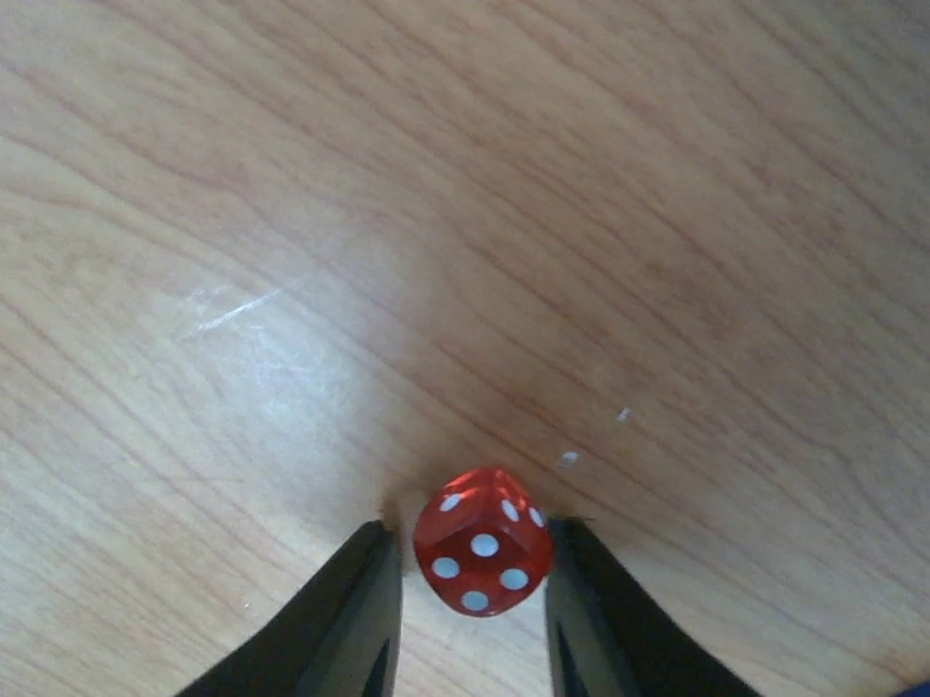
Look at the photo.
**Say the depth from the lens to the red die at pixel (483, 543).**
About 8 centimetres from the camera.

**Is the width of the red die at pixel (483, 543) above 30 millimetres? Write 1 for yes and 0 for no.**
0

